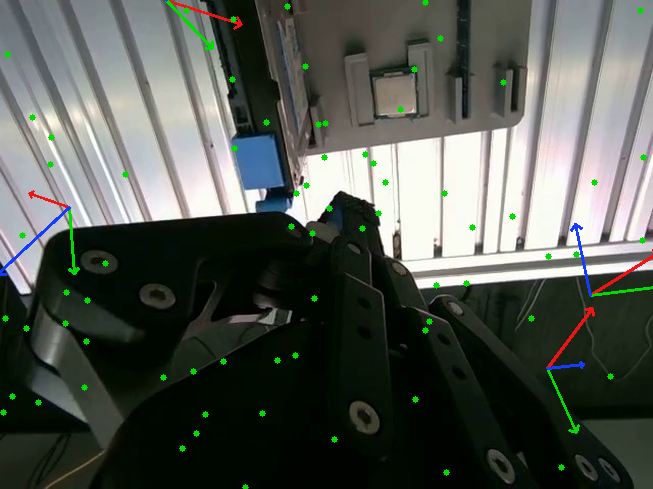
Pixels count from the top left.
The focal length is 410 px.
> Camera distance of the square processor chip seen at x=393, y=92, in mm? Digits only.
310
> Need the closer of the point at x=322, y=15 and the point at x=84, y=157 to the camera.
point at x=322, y=15
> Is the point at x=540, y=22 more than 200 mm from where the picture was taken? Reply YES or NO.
YES
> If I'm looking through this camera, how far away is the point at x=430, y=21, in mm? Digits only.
292
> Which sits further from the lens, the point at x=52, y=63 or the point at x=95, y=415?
point at x=52, y=63
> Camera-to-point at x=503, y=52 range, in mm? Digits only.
301
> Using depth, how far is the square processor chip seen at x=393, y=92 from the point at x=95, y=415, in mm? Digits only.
296
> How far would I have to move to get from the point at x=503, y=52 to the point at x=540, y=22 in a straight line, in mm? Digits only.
33
